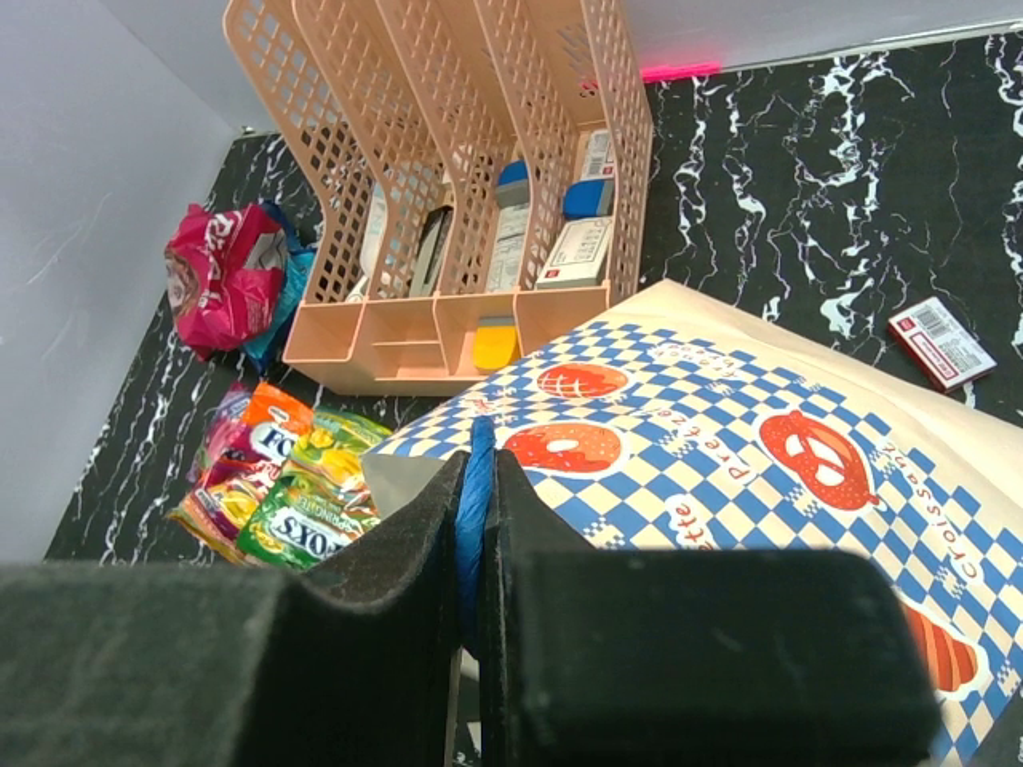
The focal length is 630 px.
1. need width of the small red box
42mm
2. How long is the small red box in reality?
69mm
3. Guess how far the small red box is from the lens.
467mm
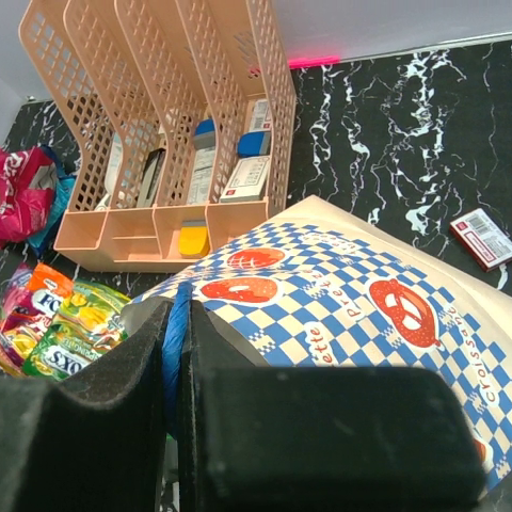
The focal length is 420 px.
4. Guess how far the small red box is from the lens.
476mm
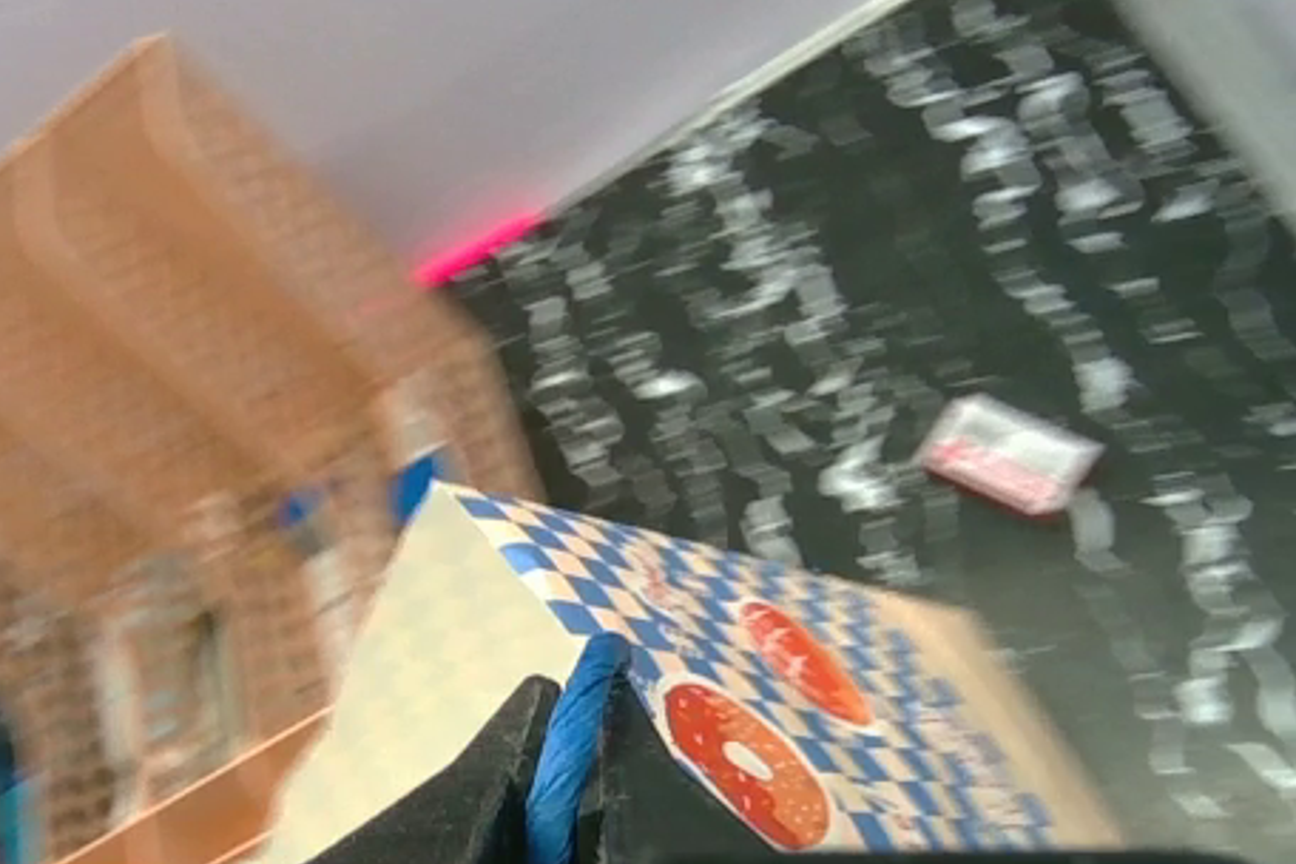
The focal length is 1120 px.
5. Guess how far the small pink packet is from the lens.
528mm
